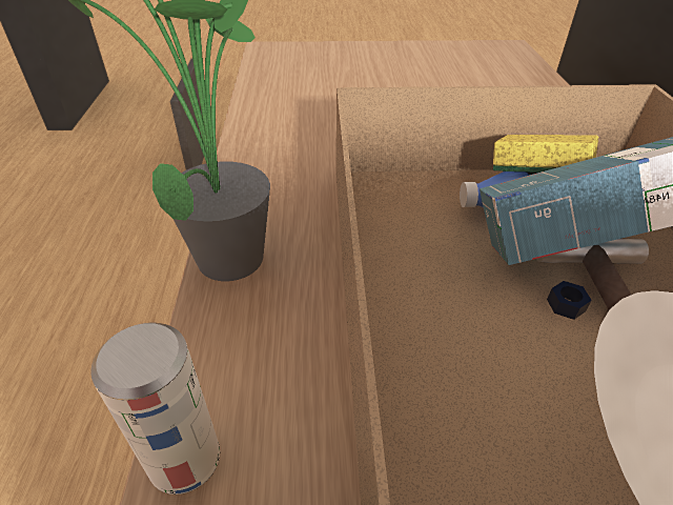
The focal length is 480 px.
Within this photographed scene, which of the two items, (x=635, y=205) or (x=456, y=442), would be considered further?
(x=635, y=205)

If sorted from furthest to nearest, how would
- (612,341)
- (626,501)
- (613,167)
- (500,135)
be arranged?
(500,135) → (613,167) → (626,501) → (612,341)

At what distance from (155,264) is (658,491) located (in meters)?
1.588

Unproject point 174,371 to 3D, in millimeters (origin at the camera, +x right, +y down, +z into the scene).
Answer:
(-91, 67, 268)

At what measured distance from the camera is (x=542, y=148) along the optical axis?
53.1 cm

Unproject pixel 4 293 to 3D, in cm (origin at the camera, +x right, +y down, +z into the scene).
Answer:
(-105.8, 12.9, 152.9)

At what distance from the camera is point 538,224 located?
0.455m

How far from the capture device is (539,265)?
52.3 cm

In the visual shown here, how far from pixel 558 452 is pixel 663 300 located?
0.137m

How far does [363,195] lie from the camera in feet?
2.032

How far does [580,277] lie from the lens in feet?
1.674

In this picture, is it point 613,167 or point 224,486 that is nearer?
point 224,486

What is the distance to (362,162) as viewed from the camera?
2.137 ft

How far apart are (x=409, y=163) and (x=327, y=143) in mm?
139

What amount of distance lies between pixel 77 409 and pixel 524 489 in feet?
3.979

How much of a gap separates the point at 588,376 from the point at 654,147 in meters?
0.233

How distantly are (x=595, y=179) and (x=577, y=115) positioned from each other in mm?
222

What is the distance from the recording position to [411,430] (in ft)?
1.246

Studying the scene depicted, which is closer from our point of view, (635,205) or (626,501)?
(626,501)

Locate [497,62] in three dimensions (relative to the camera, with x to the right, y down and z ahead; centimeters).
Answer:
(32.8, -38.6, 97.5)

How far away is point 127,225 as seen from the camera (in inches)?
70.38

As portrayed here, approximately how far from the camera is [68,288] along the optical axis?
154.5 centimetres

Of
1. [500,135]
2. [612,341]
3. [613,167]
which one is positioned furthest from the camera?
[500,135]
